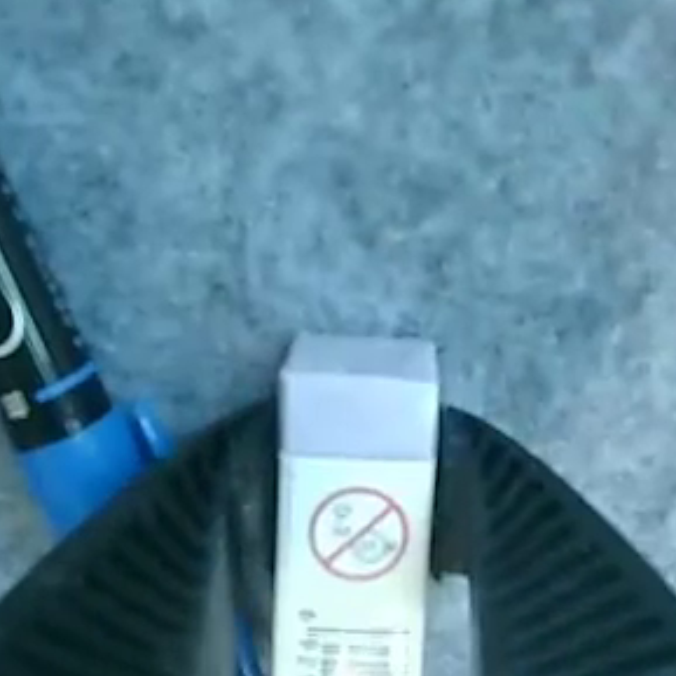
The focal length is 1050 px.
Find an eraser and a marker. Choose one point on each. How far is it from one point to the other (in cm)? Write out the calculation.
Eraser: at (361, 398), depth ~ 10.4 cm
Marker: at (80, 443), depth ~ 11.0 cm
Offset across the image ~ 3.0 cm
Depth offset = 11.0 - 10.4 = 0.6 cm
Distance = sqrt(offset across the image**2 + depth offset**2) = sqrt(3.0**2 + 0.6**2) = 3.1 cm
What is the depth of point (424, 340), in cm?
11.8
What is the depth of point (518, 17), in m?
0.11
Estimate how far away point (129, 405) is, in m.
0.12
